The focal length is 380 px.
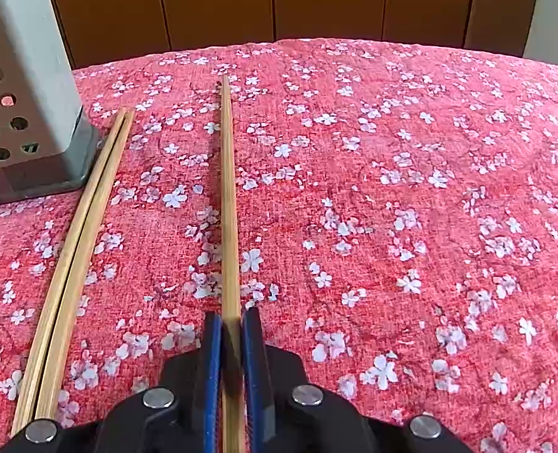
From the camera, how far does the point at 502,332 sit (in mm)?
124

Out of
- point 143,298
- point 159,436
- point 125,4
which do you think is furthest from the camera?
point 125,4

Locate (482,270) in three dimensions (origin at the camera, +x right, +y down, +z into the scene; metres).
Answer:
(0.087, 0.018, 0.144)

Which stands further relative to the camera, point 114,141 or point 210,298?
point 114,141

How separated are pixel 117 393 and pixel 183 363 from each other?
0.041m

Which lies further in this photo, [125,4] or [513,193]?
[125,4]

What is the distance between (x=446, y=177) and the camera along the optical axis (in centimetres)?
18.3

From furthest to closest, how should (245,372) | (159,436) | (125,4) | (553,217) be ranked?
(125,4)
(553,217)
(245,372)
(159,436)

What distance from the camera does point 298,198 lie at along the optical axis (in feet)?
0.558

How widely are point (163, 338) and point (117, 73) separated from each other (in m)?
0.219

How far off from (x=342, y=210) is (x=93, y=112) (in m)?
0.171

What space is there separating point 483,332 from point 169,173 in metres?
0.157

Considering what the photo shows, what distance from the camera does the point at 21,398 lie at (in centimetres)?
10.1

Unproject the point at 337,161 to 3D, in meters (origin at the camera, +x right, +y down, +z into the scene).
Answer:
(0.029, -0.032, 0.187)

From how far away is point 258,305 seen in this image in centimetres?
13.4

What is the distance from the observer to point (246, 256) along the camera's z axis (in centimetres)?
14.9

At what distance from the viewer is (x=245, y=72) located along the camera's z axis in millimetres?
248

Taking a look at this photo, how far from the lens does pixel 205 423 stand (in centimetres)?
6.8

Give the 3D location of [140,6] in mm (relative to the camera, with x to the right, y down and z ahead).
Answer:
(-445, -748, 1071)

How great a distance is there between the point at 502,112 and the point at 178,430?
272 mm

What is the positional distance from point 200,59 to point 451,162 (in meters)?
0.191

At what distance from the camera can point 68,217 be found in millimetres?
160
